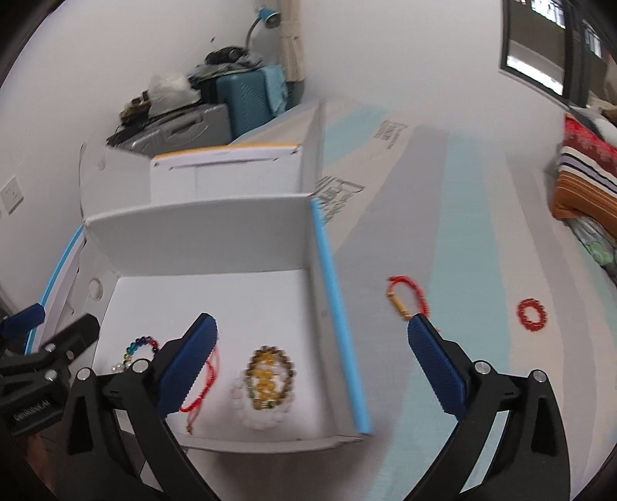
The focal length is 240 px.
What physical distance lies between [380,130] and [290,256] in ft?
2.496

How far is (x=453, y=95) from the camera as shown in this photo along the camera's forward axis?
0.766m

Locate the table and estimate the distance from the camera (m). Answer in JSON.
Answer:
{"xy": [403, 398], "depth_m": 0.207}

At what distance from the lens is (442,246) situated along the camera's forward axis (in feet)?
1.263

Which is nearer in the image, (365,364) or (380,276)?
(365,364)

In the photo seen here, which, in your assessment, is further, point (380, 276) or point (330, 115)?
point (330, 115)

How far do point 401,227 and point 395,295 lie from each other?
0.162 m

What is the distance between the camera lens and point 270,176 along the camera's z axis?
0.459 meters

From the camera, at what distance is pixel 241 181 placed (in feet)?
1.485

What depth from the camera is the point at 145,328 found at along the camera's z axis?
24.5 cm

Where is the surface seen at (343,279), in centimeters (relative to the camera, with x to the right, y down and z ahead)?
(3.8, 3.9, 32.3)

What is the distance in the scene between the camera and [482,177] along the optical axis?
24.78 inches

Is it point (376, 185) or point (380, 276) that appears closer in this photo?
point (380, 276)

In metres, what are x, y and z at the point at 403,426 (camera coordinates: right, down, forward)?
(0.092, 0.181, 0.185)

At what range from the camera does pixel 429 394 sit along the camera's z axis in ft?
0.676

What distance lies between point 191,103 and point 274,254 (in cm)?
74.9

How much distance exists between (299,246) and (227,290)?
0.114 m

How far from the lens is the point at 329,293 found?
171 mm

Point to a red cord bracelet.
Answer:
(407, 295)

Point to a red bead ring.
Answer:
(532, 314)
